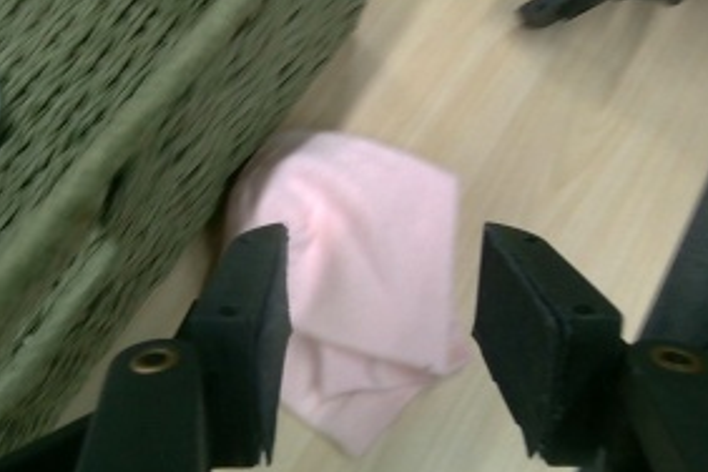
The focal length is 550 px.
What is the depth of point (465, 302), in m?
0.24
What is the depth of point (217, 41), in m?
0.11
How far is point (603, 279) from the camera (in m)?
0.26
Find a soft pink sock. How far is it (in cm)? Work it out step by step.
Position in the image: (362, 202)
Edges: (336, 134), (356, 452)
Apparent size = √((356 − 336)² + (452 − 134)²) = 319 px
Actual size ≈ 13.5 cm
Depth = focal length × actual size ÷ apparent size = 550 × 13.5 ÷ 319 = 23.3 cm
